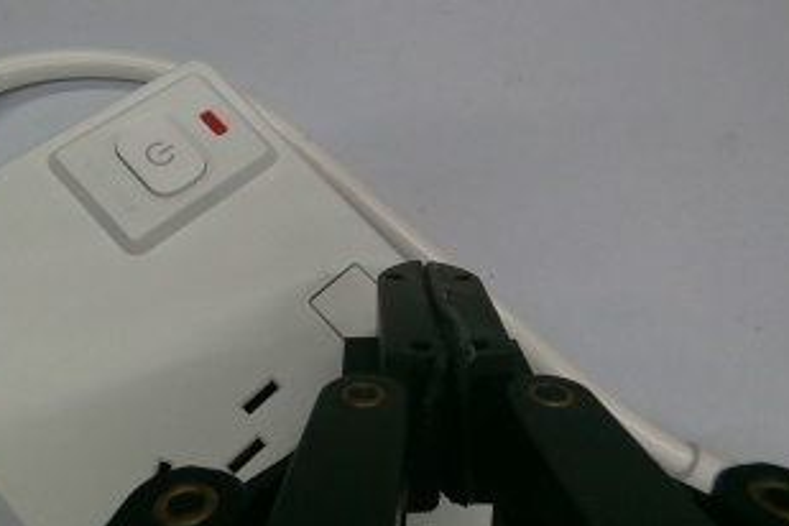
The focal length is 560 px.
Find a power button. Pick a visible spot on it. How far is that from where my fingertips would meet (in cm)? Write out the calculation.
Where the fingertips would meet: pixel (435, 316), depth ≈ 11.2 cm
Power button: pixel (162, 159), depth ≈ 11.6 cm
Forward = object depth - fingertip depth = 11.6 - 11.2 = 0.4 cm
Right of the fingertips ≈ -5.7 cm
Down from the fingertips ≈ -3.3 cm
Distance = sqrt(forward^2 + right^2 + down^2) = sqrt(0.4^2 + (-5.7)^2 + (-3.3)^2) = 6.6 cm
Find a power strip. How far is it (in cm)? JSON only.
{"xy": [108, 307], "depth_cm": 10.6}
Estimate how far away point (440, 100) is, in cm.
17.2
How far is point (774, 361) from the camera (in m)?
0.164
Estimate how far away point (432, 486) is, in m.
0.083
